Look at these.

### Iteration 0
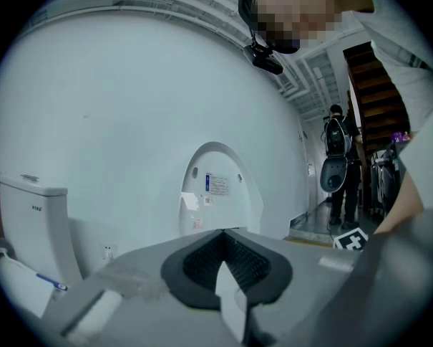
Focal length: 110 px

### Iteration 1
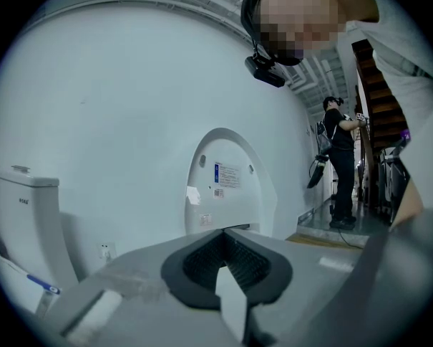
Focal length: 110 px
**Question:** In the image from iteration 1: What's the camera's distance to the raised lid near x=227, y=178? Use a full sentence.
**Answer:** Seen from the camera, the raised lid near x=227, y=178 lies at a depth of 0.458 m.

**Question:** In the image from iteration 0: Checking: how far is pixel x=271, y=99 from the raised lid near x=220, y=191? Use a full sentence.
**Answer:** The Euclidean distance from pixel x=271, y=99 to the raised lid near x=220, y=191 measures 1.503 m.

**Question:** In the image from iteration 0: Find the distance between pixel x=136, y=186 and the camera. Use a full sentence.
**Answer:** Looking through the camera, pixel x=136, y=186 is about 0.388 m away.

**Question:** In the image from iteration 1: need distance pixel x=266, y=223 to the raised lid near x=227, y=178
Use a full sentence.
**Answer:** A straight line from pixel x=266, y=223 to the raised lid near x=227, y=178 would be 0.292 m long.

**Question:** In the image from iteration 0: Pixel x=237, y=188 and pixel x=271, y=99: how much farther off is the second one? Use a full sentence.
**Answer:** Measured from the camera, pixel x=271, y=99 sits behind pixel x=237, y=188 by 0.645 m.

